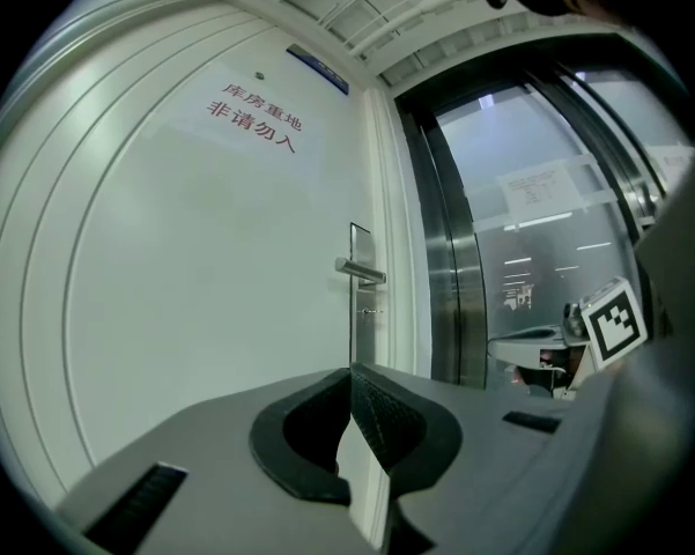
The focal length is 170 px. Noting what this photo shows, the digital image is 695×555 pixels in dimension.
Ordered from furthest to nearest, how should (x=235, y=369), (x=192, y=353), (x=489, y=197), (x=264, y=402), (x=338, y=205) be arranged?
(x=489, y=197) > (x=338, y=205) > (x=235, y=369) > (x=192, y=353) > (x=264, y=402)

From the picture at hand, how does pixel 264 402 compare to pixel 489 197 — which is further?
pixel 489 197

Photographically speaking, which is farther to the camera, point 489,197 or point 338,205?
point 489,197

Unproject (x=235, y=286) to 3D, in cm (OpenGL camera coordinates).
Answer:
(-14.4, -1.0, -20.1)

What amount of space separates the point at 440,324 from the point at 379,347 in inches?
12.58

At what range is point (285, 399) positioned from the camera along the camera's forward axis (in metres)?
0.065

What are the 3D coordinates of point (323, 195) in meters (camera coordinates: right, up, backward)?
(-0.049, 0.167, -0.336)

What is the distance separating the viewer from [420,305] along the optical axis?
51.7 cm

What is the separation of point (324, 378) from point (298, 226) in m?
0.255

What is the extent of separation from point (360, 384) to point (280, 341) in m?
0.179

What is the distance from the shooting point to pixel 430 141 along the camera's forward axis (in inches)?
31.84

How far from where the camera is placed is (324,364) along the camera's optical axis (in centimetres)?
27.6

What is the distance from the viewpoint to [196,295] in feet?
0.543

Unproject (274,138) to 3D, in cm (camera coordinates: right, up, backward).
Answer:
(-13.7, 26.5, -26.7)

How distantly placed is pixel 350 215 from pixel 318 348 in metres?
0.291

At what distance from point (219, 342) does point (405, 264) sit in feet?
1.389

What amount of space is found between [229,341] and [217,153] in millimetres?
272

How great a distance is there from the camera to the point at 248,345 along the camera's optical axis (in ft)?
0.654

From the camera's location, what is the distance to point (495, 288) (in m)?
0.551

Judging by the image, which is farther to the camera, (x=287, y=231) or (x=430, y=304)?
(x=430, y=304)

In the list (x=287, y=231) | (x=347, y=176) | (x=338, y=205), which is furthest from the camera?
(x=347, y=176)

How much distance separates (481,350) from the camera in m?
0.536

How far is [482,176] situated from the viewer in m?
0.618
